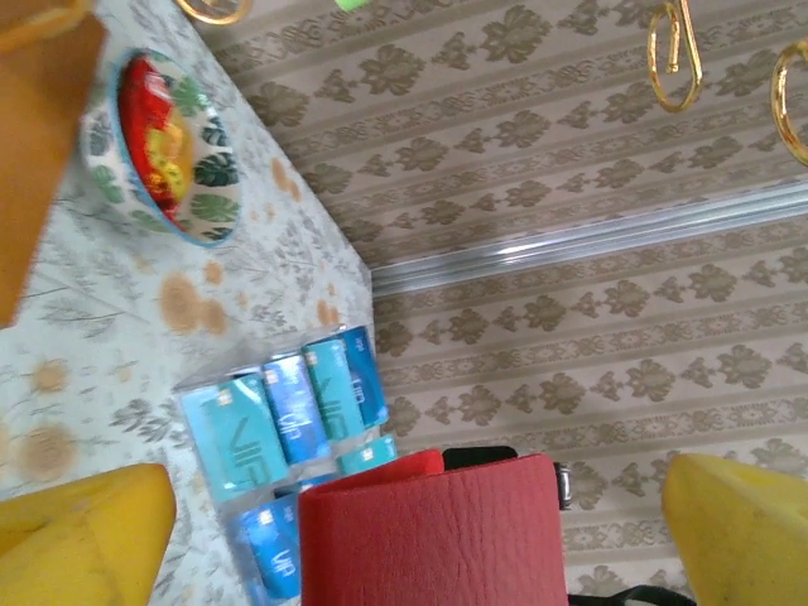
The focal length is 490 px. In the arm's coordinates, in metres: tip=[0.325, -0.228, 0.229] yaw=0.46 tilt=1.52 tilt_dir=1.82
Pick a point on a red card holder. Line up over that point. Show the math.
Red card holder: at (402, 533)
Where the gripper would land: (372, 491)
Offset right in the picture ≈ 0.009 m
Offset up in the picture ≈ -0.004 m
Picture right, in the arm's axes = (cos(yaw), sin(yaw)) = (cos(0.46), sin(0.46)) = (0.896, 0.444)
Picture up, in the arm's axes = (-sin(yaw), cos(yaw)) = (-0.444, 0.896)
Move = offset right * picture right + offset up * picture up = 0.009 * (0.896, 0.444) + (-0.004) * (-0.444, 0.896) = (0.010, 0.000) m
Target = tip + move = (0.325, -0.228) + (0.010, 0.000) = (0.335, -0.228) m
Length of the move = sqrt(0.010^2 + 0.000^2) = 0.010 m
Lined up before moving (within 0.02 m)? 0.010 < 0.02, so yes
